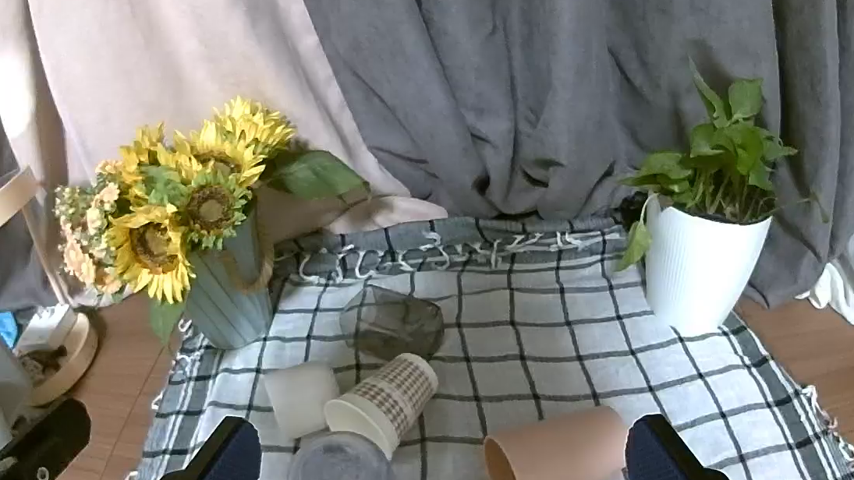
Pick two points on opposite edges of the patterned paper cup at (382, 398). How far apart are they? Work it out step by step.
Physical size: about 5.8 cm
Endpoints: (360, 383), (416, 421)
Apparent size = sqrt((416 - 360)^2 + (421 - 383)^2) = 68 px
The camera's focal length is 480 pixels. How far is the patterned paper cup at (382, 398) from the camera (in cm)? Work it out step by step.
Distance from the camera = focal length * physical size / apparent size = 480 * 5.8 / 68 = 40.9 cm
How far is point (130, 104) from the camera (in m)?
0.471
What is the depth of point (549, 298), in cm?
56.3
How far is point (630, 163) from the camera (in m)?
0.611
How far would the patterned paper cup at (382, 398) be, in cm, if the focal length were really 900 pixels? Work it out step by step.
Distance from the camera = focal length * physical size / apparent size = 900 * 5.8 / 68 = 76.8 cm
